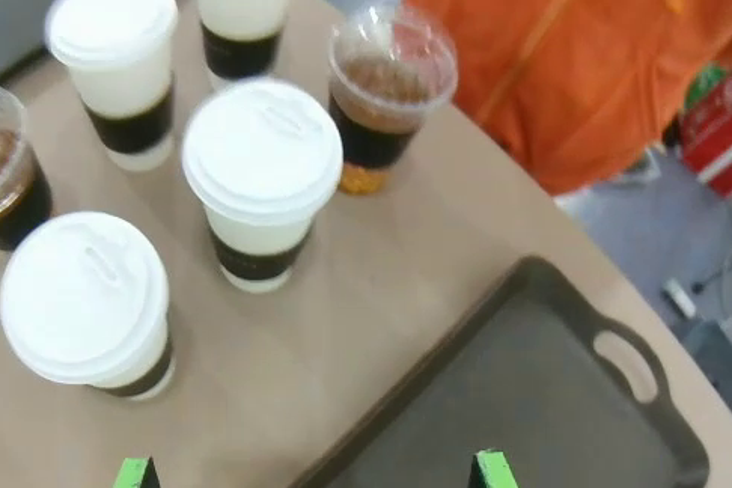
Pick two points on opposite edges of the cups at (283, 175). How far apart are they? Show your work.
Actual size ~ 8.1 cm
Opposite edges: (205, 206), (341, 153)
Size in the image = sqrt((341 - 205)**2 + (206 - 153)**2) = 146 px
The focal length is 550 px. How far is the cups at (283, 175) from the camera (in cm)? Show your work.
Distance = focal length * actual size / size in the image = 550 * 8.1 / 146 = 30.5 cm
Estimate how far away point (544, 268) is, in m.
0.456
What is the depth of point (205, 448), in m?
0.398
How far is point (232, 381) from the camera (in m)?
0.416
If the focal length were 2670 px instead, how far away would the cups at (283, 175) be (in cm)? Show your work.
Distance = focal length * actual size / size in the image = 2670 * 8.1 / 146 = 148.1 cm
